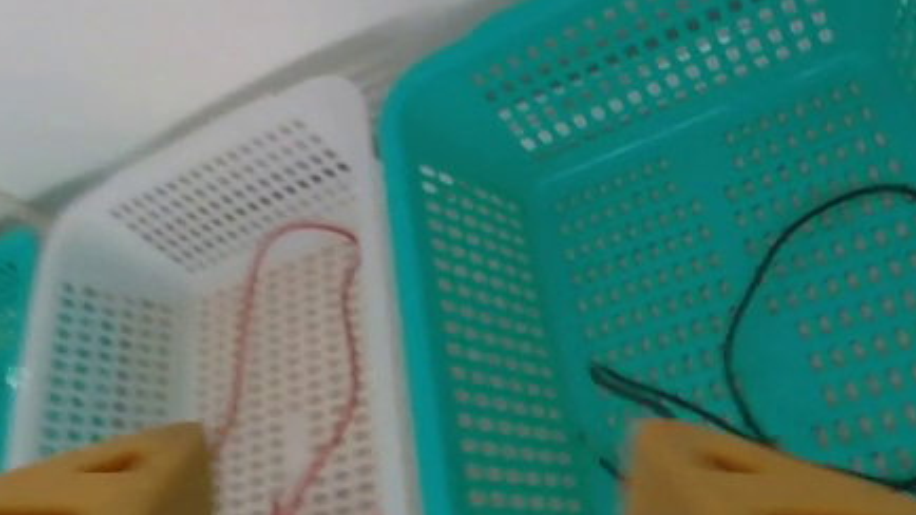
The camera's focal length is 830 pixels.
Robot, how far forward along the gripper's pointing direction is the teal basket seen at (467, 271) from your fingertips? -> 27.2 cm
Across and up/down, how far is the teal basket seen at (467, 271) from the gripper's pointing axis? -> right: 2.1 cm, down: 16.0 cm
